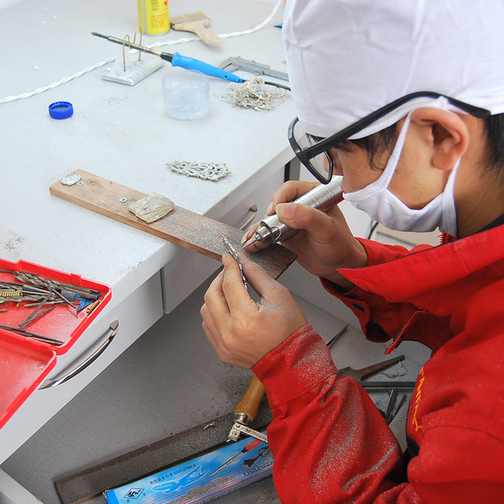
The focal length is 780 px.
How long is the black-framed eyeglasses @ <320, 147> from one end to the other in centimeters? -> 16.4
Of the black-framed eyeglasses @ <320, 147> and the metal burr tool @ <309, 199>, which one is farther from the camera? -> metal burr tool
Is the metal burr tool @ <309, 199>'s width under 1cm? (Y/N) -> N
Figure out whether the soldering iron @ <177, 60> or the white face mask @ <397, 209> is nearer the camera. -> white face mask
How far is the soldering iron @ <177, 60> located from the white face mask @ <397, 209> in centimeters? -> 41.4
